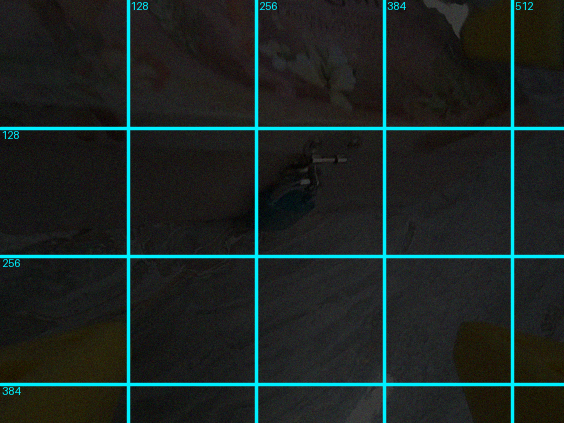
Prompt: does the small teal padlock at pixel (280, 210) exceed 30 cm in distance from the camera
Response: nope

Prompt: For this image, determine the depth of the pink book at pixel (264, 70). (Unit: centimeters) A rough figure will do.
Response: About 11 cm from the camera.

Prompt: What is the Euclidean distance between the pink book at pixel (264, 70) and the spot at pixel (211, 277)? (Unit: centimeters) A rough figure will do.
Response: I'd say 10 cm.

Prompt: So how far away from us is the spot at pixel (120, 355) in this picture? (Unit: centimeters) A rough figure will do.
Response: Approximately 9 cm.

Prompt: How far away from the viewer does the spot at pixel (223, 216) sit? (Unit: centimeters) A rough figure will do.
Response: I'd say 17 cm.

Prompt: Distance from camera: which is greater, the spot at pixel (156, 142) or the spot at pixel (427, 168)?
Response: Farther: the spot at pixel (427, 168)

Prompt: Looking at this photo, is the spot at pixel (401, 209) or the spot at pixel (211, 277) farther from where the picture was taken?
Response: the spot at pixel (401, 209)

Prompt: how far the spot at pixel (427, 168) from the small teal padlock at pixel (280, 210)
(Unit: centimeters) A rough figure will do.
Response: Around 8 cm.

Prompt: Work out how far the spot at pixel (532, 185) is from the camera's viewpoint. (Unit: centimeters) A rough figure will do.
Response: About 30 cm.

